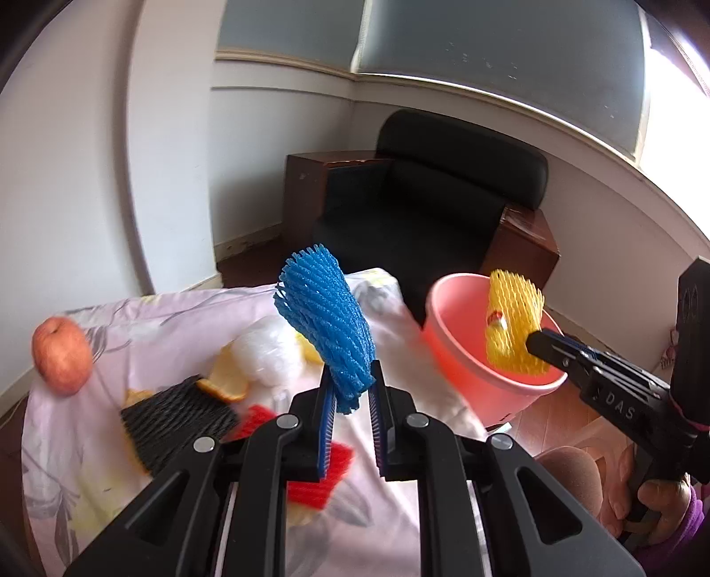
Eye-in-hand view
If I'm looking through this camera, how far away is point (382, 483) in cm? Leave out the unit.
Answer: 18.7
Verify: point (581, 227) has smaller depth from the camera than point (488, 329).
Answer: no
is point (452, 374) more distant from the lens than point (285, 381)
Answer: yes
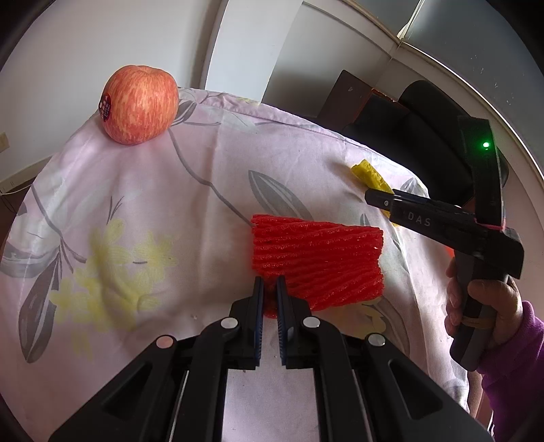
If I'm looking through this camera, how far away is point (290, 105) in cm? Leave out the unit.
Answer: 116.8
Verify: point (381, 269) has smaller depth from the camera than point (131, 322).
Answer: no
is point (162, 305) more distant from the lens than point (435, 287)
Answer: no
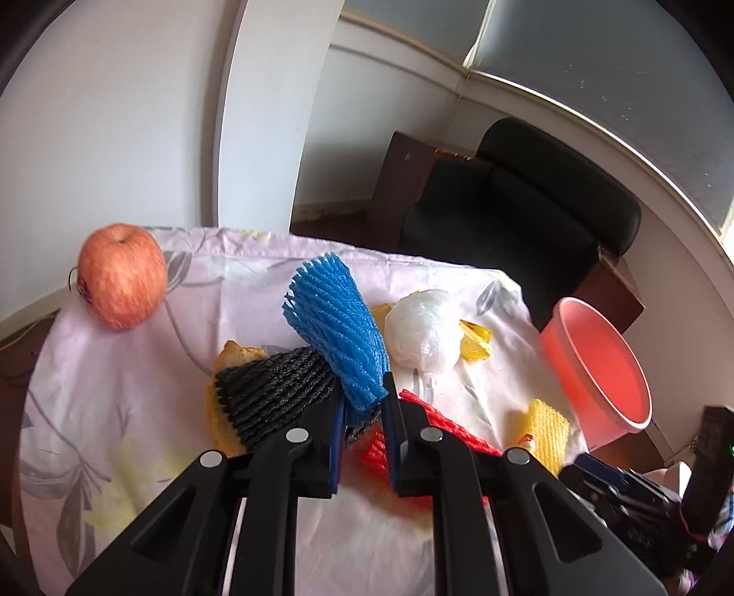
If I'm looking through this camera, how far away is point (392, 389) in cm? Leave out the unit.
Answer: 10.6
Verify: point (282, 402) has smaller depth from the camera than point (530, 415).
Answer: yes
is point (442, 178) more distant from the lens than point (503, 167)
Answer: no
